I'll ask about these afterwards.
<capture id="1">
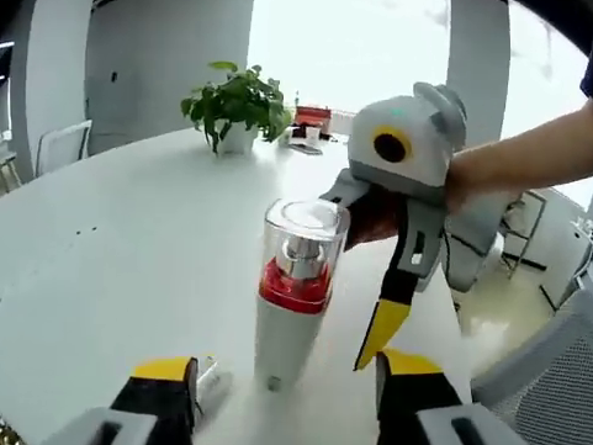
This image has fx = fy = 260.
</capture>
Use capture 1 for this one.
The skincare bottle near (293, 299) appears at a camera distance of 0.127 m.
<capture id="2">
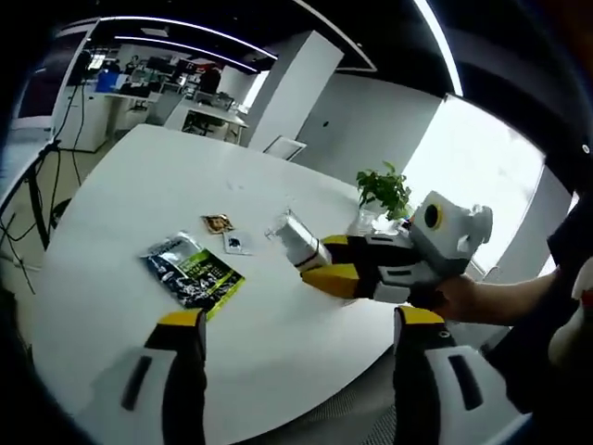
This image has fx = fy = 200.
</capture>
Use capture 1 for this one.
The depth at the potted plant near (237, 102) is 0.747 m.
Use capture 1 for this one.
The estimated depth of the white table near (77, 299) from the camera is 0.223 m.
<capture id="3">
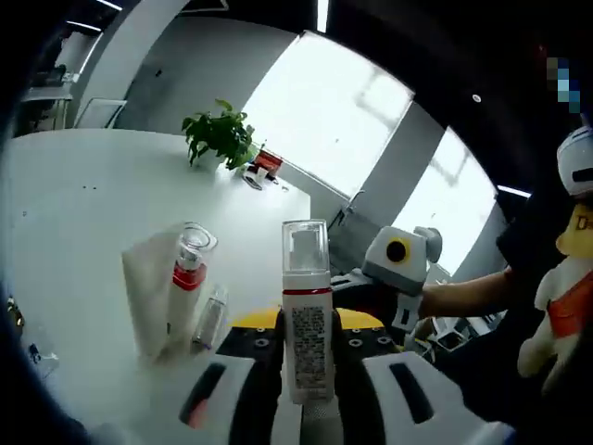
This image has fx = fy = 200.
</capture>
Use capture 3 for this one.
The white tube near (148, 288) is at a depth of 0.096 m.
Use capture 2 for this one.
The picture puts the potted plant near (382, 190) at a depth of 1.038 m.
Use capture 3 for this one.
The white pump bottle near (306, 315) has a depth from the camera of 0.104 m.
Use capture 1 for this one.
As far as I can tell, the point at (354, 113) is 2.142 m from the camera.
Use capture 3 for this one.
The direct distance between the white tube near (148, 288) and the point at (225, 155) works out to 0.898 m.
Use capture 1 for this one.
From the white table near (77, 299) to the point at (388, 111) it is 0.375 m.
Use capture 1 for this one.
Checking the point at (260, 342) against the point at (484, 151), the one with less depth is the point at (260, 342).
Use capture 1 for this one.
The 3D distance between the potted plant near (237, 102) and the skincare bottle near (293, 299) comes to 0.770 m.
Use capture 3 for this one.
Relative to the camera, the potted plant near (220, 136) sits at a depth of 0.750 m.
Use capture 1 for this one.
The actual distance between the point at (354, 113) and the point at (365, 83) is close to 0.302 m.
